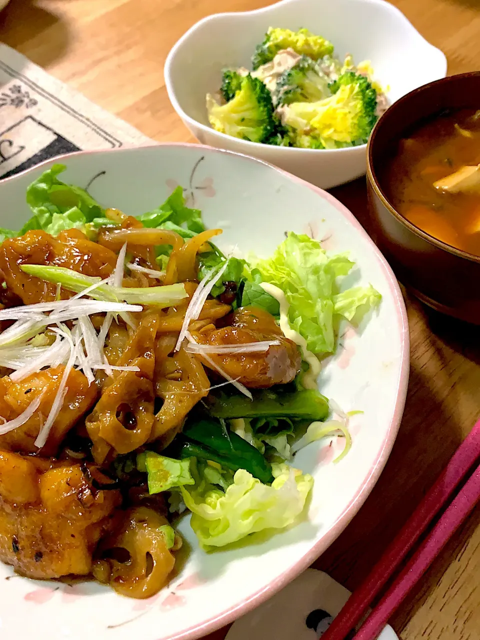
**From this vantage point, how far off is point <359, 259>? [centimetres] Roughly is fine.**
32 centimetres

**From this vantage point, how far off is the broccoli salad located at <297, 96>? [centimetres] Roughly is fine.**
42 centimetres

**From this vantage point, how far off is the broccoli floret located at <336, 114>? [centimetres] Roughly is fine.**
40 centimetres

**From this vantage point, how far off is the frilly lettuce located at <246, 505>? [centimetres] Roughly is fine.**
27 centimetres

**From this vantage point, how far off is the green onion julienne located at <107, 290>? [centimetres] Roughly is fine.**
30 centimetres

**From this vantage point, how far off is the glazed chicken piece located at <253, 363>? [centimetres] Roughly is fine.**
29 centimetres

